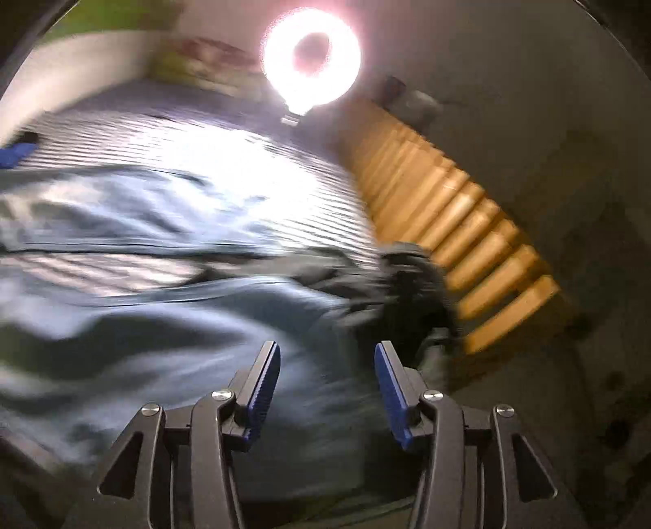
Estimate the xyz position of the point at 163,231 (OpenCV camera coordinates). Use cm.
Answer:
(-23.2, -6.6, 29.7)

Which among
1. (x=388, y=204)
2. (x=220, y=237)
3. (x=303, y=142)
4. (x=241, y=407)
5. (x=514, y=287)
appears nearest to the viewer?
(x=241, y=407)

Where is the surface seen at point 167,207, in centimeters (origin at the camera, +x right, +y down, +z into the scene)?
(-25.1, -11.1, 32.5)

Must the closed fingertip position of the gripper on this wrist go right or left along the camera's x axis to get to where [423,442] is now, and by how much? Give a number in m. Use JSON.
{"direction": "right", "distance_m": 0.028}

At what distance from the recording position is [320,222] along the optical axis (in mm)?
473

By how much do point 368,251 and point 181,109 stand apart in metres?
0.767

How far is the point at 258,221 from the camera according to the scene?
0.400m

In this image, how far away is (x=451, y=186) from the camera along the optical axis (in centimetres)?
34.3

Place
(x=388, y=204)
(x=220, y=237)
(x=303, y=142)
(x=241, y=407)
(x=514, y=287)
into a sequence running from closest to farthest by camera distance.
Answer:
(x=241, y=407), (x=514, y=287), (x=220, y=237), (x=388, y=204), (x=303, y=142)

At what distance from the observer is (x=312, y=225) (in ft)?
1.504

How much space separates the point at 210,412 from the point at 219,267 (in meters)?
0.273

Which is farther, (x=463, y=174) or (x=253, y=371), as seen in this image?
(x=463, y=174)

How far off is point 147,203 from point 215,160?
0.211m

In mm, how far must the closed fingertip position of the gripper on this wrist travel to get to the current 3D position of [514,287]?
261

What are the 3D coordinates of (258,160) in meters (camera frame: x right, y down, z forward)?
(-0.162, -0.284, 0.537)

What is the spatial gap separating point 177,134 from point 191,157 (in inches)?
5.64

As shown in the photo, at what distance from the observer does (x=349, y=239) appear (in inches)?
18.98

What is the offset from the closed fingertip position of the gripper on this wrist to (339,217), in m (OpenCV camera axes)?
(0.029, -0.163, 0.387)

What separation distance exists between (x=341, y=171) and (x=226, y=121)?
0.414 meters

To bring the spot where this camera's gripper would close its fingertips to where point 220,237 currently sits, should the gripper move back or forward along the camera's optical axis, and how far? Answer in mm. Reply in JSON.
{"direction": "forward", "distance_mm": 212}

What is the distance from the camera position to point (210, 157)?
0.459 metres

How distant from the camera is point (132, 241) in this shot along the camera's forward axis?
0.853 ft

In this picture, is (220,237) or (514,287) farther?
(220,237)

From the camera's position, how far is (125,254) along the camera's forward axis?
246 mm

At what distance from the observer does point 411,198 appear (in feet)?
1.453

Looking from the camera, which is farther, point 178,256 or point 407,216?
point 407,216
